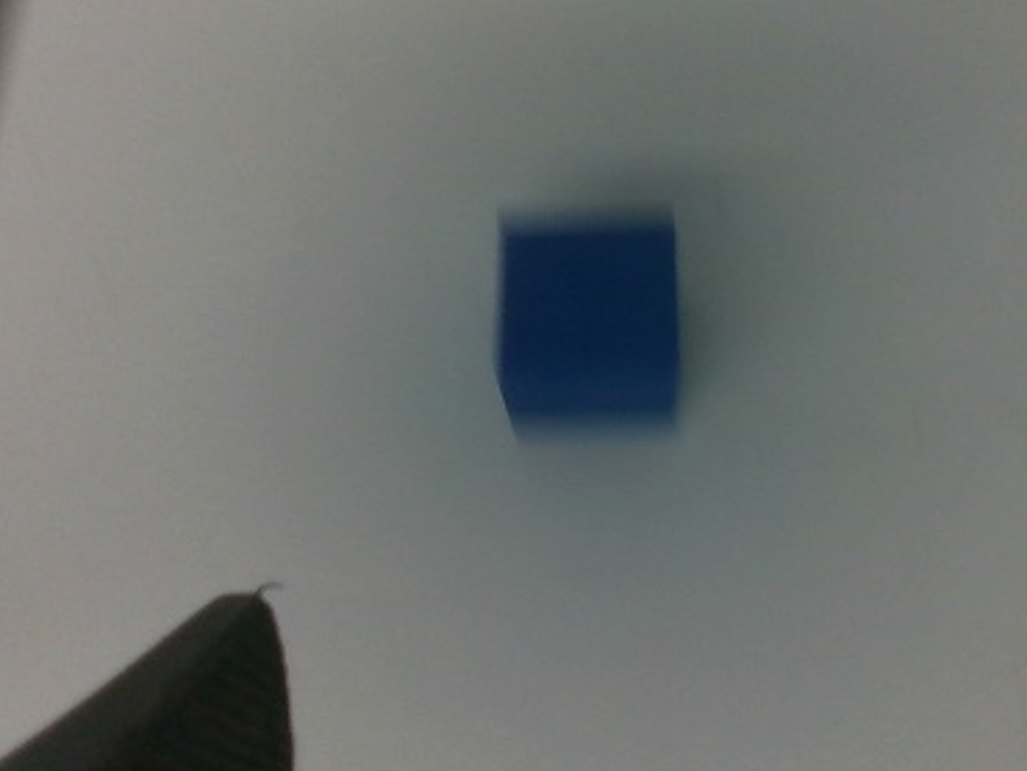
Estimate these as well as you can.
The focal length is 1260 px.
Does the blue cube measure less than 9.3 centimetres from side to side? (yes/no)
Yes

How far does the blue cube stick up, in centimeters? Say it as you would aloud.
Six centimetres

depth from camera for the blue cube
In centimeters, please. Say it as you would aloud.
Thirty-three centimetres

